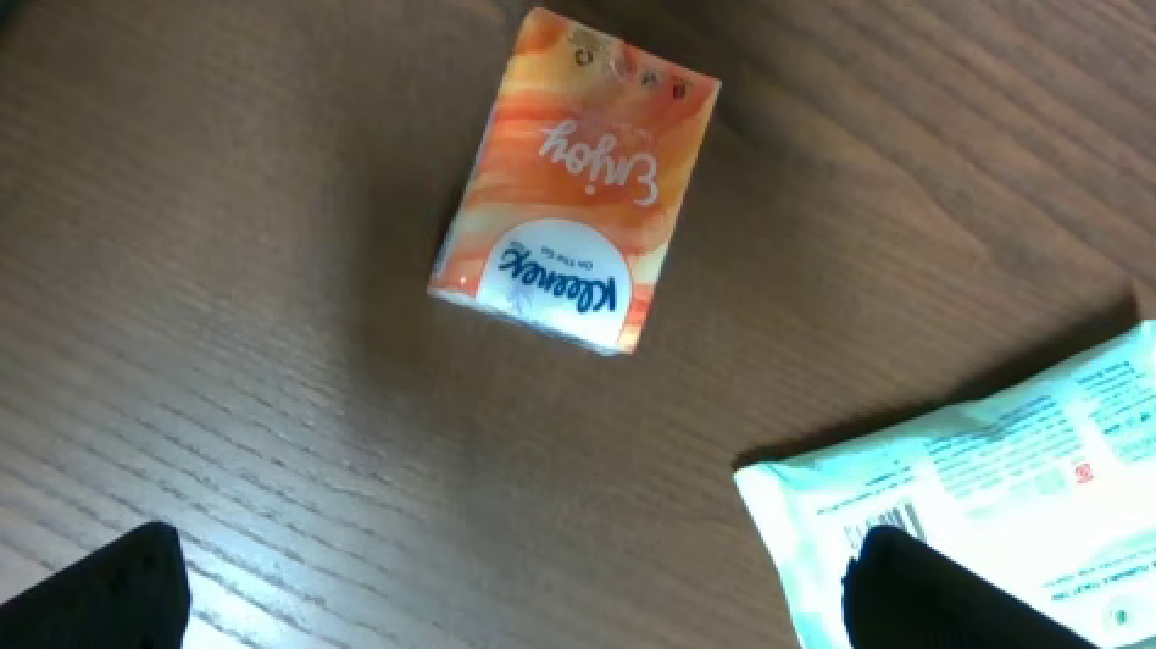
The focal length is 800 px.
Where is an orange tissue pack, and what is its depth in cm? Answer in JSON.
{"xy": [562, 228], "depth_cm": 19.1}
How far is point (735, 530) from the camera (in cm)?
22.2
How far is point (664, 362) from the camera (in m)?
0.222
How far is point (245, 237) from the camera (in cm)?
20.9
